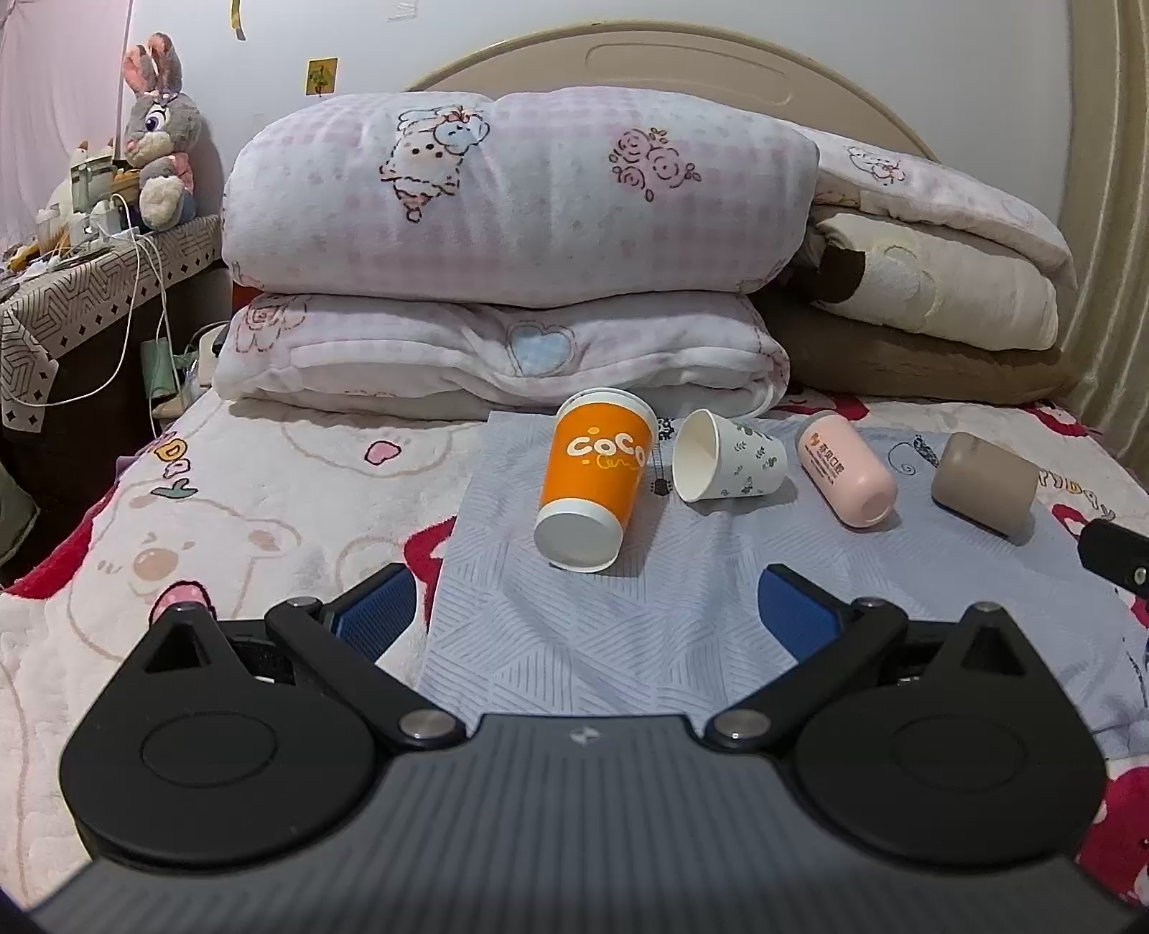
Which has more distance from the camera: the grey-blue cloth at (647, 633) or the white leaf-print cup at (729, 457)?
I'd go with the white leaf-print cup.
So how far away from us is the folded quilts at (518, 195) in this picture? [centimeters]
It's 44.7cm away.
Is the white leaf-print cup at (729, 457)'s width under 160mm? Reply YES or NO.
YES.
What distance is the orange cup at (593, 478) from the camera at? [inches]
Somewhere near 14.3in.
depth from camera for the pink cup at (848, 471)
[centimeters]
Roughly 40.6cm from the viewpoint.
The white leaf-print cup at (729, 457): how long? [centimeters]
9.8cm end to end.
